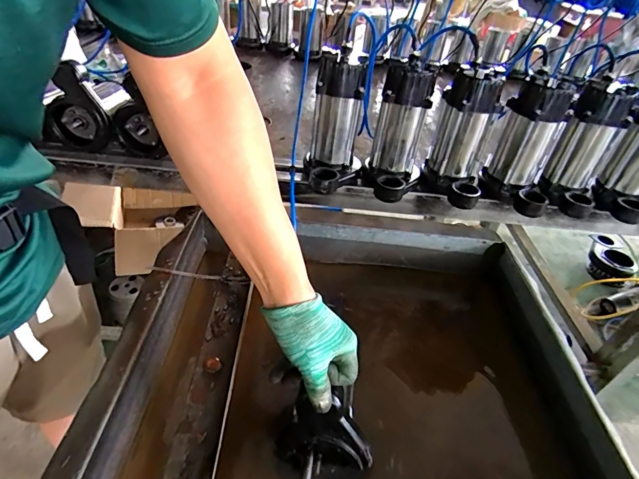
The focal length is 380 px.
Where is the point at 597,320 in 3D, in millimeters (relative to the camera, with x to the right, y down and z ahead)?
(1172, 341, 1615)

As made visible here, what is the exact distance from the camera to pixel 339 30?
54.05 inches

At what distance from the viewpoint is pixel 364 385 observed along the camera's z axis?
2.023ft

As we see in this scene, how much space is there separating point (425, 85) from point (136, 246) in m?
1.14

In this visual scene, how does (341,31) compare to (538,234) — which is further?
(538,234)

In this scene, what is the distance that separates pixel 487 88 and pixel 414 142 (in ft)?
0.51

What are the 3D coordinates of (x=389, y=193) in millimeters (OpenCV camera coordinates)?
(132, -87, 722)

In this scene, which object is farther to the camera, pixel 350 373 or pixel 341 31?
pixel 341 31

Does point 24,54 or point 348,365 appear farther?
point 348,365

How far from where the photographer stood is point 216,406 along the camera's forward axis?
0.41 metres

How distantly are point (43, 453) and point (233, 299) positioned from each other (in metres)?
1.03

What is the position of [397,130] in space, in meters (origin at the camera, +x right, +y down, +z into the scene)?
(0.148, -0.206, 0.726)

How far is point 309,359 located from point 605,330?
1.79 m

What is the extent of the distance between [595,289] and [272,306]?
1.95 m

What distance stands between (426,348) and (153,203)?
4.093 feet

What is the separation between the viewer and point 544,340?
55.6 centimetres

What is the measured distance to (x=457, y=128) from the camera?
0.72 metres

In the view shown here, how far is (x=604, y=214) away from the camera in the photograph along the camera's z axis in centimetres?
79.7

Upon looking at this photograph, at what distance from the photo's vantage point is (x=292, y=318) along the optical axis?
0.40 m

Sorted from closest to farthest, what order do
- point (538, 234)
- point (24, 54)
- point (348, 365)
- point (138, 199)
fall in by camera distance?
point (24, 54) → point (348, 365) → point (138, 199) → point (538, 234)

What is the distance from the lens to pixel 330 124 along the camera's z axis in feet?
2.40

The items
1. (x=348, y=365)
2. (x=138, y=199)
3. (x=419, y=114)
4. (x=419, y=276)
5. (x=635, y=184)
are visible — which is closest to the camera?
(x=348, y=365)

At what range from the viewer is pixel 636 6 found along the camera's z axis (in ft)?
2.92
